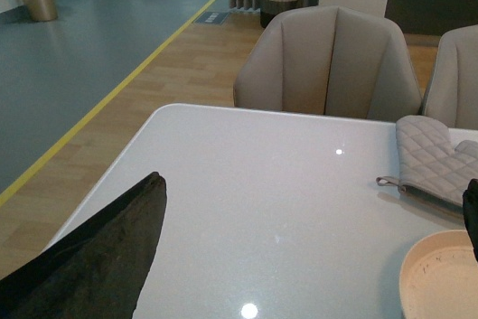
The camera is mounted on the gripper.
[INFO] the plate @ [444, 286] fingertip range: 43.9 centimetres
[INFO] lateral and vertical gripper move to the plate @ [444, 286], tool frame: right 19.5 centimetres and down 34.1 centimetres
